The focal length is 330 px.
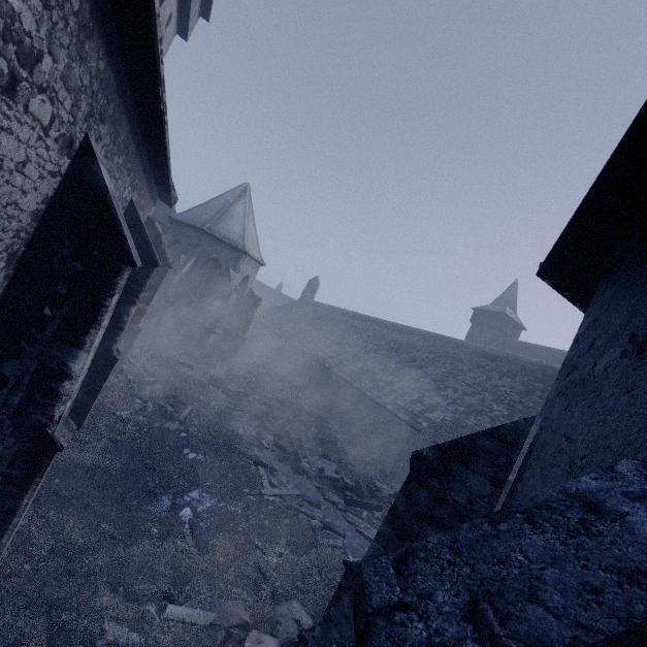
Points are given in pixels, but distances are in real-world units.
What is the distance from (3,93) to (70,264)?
2048mm

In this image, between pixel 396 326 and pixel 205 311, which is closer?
pixel 205 311

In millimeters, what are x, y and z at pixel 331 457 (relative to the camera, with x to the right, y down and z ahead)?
(349, 5729, 14076)

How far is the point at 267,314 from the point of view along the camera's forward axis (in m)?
49.4

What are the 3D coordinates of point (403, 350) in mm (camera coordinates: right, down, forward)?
(6190, 2077, 25449)

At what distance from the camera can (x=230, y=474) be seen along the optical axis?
9.40m

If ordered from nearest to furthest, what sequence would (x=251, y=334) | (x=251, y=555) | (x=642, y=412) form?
(x=642, y=412), (x=251, y=555), (x=251, y=334)

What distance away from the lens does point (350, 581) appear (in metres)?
4.67

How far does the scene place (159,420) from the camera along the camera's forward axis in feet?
36.6

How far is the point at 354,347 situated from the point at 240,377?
11.2 meters

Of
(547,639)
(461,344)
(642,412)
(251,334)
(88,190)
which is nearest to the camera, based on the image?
(547,639)

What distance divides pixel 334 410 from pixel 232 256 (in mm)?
12303

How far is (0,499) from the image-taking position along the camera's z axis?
4008 mm

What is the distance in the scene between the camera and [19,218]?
326 cm

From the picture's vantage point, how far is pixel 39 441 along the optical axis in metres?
4.07

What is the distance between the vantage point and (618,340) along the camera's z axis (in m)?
2.85

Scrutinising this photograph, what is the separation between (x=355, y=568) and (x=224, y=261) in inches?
742

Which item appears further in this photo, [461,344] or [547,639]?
[461,344]

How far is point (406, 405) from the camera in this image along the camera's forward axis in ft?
60.1

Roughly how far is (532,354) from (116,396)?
1348 inches

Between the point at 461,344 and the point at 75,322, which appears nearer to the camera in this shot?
the point at 75,322

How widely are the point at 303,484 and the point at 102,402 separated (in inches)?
275

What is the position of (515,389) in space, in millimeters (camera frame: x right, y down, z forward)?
(9986, 3445, 17230)
